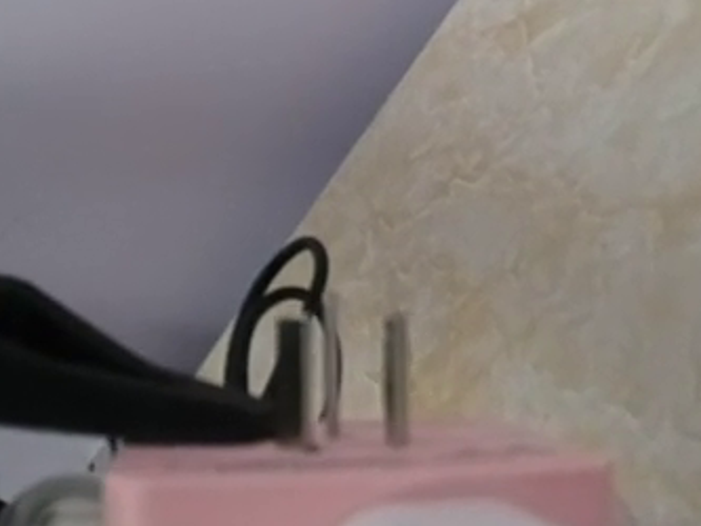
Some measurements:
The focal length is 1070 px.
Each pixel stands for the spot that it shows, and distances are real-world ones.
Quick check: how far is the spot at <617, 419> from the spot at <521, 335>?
about 2.9 in
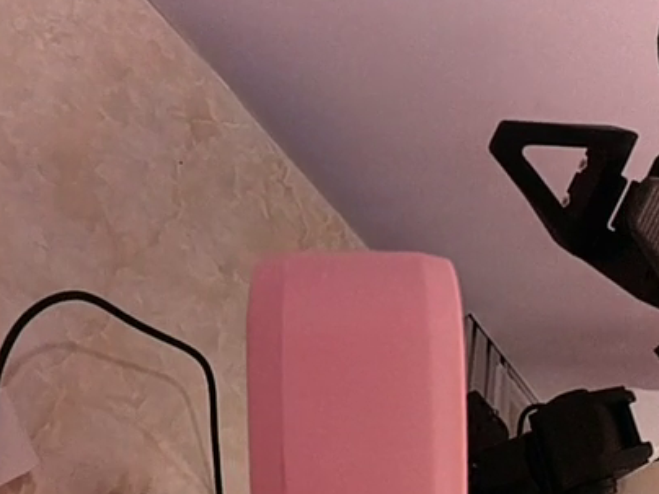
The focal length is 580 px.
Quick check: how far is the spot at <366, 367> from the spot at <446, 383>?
about 0.4 in
